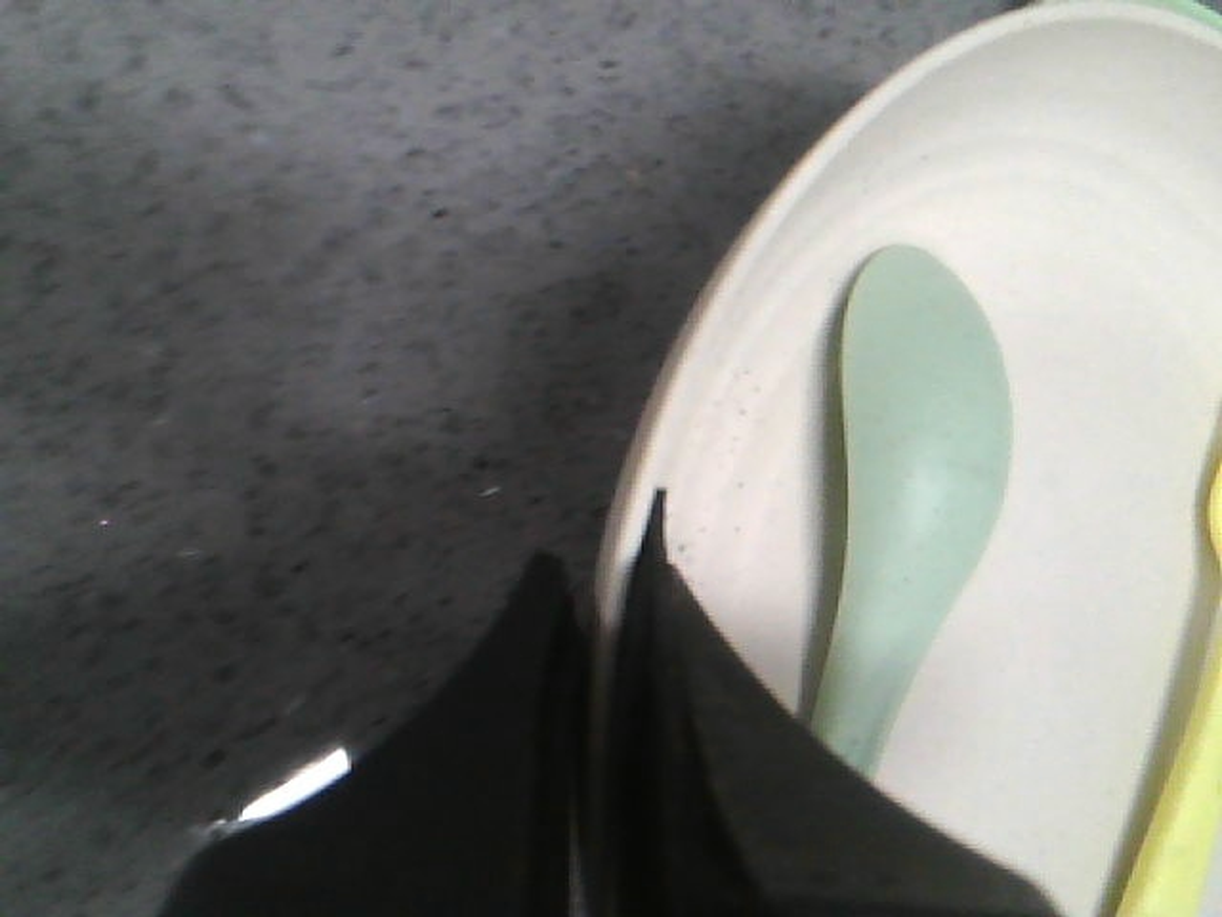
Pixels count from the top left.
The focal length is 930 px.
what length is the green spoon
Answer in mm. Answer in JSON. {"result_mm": 86}
